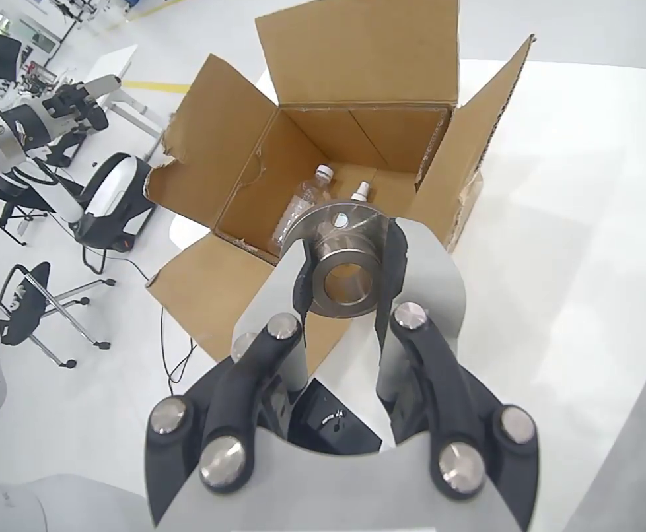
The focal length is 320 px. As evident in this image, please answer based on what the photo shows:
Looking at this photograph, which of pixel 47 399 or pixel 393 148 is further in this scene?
pixel 47 399

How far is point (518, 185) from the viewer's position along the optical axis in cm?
39.8

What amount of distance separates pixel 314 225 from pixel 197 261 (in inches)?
14.25

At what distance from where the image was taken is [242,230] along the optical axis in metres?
0.530

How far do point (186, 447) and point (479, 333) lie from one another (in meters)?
0.387

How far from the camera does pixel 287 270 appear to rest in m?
0.112

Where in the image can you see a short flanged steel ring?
(341,288)

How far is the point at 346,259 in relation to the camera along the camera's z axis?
0.403 feet

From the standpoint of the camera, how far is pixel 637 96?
1.094 feet

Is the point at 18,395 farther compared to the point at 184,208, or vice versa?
the point at 18,395

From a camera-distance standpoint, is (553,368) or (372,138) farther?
(372,138)

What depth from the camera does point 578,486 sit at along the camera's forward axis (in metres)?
0.285

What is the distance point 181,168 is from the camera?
44.7cm

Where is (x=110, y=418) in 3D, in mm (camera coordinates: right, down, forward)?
(-1202, 863, 1865)

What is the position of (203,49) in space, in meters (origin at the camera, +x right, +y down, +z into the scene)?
(-1.102, -1.958, 2.789)

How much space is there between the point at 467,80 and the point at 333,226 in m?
0.525

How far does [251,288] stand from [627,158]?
480 mm

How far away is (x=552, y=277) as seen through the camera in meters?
0.348
